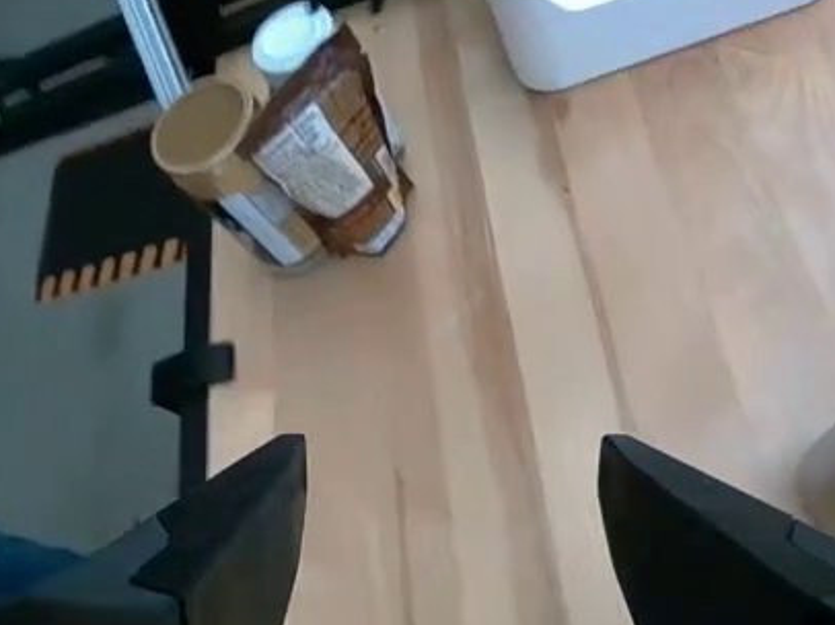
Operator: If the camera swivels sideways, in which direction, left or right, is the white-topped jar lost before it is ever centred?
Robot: Right
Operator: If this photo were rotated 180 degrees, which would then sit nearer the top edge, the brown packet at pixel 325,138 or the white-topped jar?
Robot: The brown packet
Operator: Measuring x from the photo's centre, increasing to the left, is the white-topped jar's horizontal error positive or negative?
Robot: Positive
